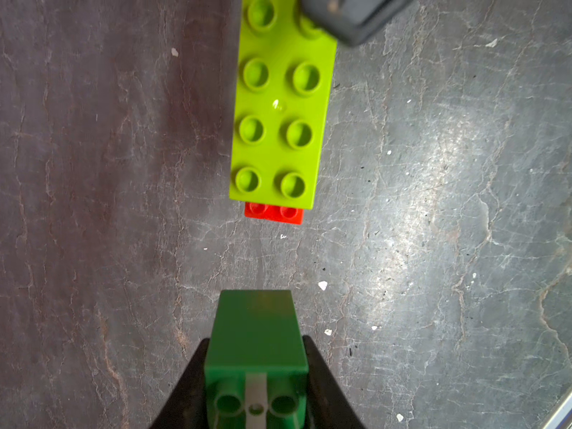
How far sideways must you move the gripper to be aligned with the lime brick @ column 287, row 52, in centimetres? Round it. Right by 1 centimetre
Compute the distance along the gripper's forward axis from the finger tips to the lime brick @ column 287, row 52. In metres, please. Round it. 0.03 metres
